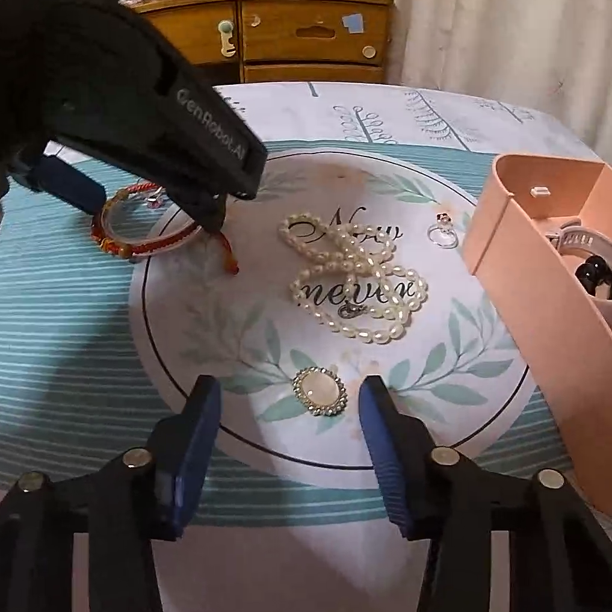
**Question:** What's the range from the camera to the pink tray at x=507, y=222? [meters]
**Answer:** 0.131

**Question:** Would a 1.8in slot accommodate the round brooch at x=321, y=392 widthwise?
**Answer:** yes

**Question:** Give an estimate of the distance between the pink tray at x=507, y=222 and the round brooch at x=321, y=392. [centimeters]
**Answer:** 10.2

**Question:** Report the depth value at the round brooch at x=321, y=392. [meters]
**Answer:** 0.129

